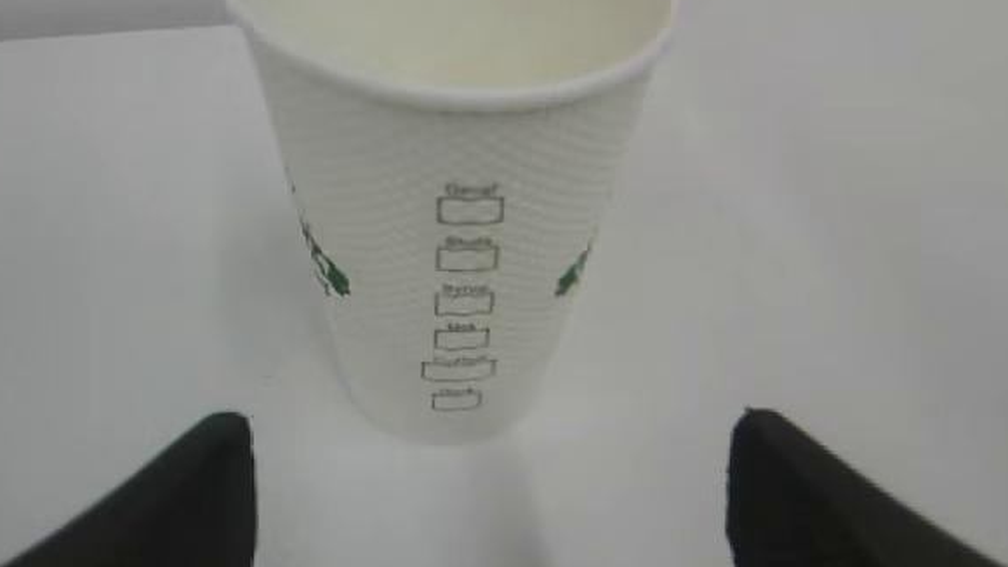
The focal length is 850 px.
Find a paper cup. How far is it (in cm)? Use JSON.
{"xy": [459, 39], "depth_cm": 21.6}
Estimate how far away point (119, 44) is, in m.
0.360
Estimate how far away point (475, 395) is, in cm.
20.7
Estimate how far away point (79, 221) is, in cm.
27.9
